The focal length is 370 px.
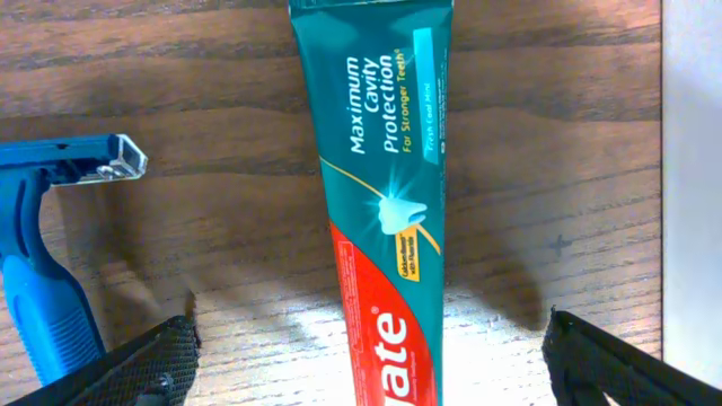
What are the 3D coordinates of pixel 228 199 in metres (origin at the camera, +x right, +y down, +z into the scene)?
(-0.033, -0.001, 0.089)

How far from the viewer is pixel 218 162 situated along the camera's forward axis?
0.285ft

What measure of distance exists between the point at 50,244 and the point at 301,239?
2.45 inches

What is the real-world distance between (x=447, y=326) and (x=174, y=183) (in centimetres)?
7.9

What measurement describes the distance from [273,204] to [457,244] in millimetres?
47

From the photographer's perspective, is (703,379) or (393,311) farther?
(703,379)

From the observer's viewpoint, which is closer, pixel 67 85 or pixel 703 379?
pixel 67 85

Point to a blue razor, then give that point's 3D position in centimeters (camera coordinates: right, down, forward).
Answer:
[45,271], at (-6.5, 1.4, 7.4)

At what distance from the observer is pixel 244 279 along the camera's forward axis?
0.094 m

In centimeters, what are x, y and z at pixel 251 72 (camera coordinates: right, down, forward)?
(-2.6, -3.0, 8.3)

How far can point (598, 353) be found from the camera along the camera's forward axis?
0.069m

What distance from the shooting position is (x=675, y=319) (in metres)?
0.101

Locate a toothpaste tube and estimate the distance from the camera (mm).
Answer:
(384, 203), 74 mm

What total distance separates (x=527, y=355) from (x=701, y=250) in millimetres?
55

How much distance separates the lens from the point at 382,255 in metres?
0.075

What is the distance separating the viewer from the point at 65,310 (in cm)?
7.7

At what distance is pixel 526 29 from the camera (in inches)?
3.26

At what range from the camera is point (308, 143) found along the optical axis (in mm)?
87
